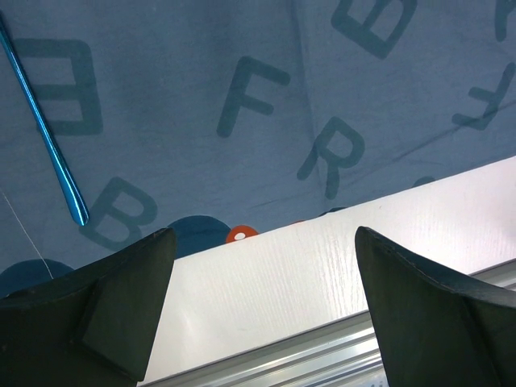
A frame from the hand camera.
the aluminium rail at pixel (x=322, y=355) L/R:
right
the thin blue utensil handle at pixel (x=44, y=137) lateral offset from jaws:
5.7 in left
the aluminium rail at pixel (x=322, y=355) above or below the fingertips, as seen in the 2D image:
below
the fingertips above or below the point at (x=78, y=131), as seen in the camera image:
below
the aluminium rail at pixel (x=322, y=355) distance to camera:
14.2 in
